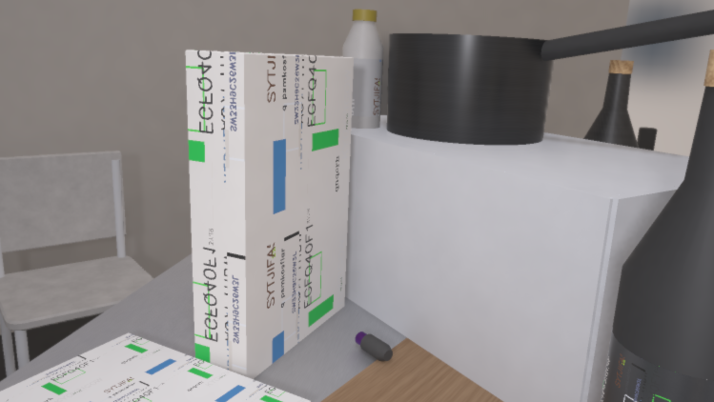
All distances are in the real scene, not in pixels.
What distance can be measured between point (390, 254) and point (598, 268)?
0.257 meters

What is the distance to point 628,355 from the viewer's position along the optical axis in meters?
0.294

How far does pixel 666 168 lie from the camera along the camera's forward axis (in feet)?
1.768

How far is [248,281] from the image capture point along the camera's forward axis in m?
0.504

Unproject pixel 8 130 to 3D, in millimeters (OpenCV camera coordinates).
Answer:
(-1384, -282, 2375)

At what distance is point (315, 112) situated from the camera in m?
0.566

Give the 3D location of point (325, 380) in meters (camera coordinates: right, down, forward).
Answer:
(-0.029, 0.165, 0.535)

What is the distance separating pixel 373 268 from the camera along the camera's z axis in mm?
662

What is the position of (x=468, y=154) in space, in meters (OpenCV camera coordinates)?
(0.109, -0.045, 0.565)

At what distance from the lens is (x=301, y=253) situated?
0.581 meters

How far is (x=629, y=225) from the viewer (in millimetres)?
415

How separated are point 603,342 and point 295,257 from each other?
0.943ft

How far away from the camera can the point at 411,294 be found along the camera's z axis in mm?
607

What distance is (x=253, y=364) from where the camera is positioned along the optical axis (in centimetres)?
52.9

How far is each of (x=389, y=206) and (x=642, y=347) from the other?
0.362m
